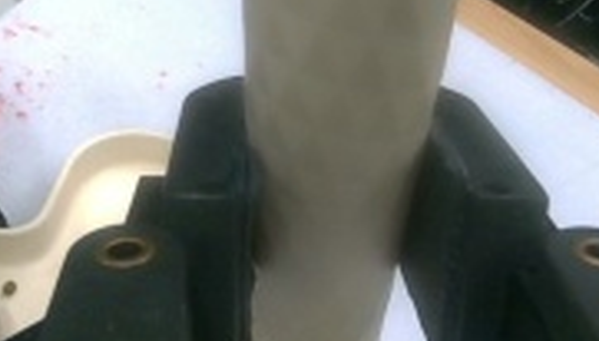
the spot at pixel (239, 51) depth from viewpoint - 42.5 cm
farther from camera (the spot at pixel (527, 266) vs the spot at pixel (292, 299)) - The spot at pixel (292, 299)
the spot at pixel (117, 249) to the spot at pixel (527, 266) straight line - 4.3 cm
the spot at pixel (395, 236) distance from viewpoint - 9.5 cm
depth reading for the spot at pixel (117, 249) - 7.3 cm
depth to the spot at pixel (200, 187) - 7.8 cm
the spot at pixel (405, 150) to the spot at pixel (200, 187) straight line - 2.5 cm
